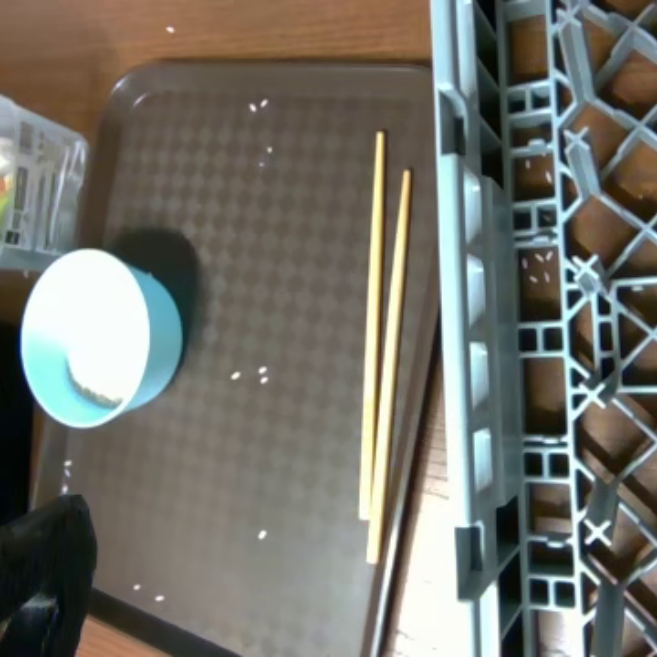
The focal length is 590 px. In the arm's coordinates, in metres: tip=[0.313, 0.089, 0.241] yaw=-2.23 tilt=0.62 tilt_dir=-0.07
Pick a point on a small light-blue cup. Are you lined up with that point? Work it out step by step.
Small light-blue cup: at (90, 285)
Spot straight below the gripper: (568, 425)
Gap right in the picture ~ -0.333 m
Gap up in the picture ~ 0.086 m
Picture right, in the arm's axes = (cos(yaw), sin(yaw)) = (cos(-2.23), sin(-2.23)) = (-0.612, -0.790)
Picture up, in the arm's axes = (-sin(yaw), cos(yaw)) = (0.790, -0.612)
Move = gap right * picture right + gap up * picture up = -0.333 * (-0.612, -0.790) + 0.086 * (0.790, -0.612) = (0.272, 0.210) m
New position = tip + move = (0.313, 0.089) + (0.272, 0.210) = (0.585, 0.299) m
Length of the move = sqrt(0.272**2 + 0.210**2) = 0.344 m
Lined up (within 0.02 m)? 0.344 >= 0.02, so no
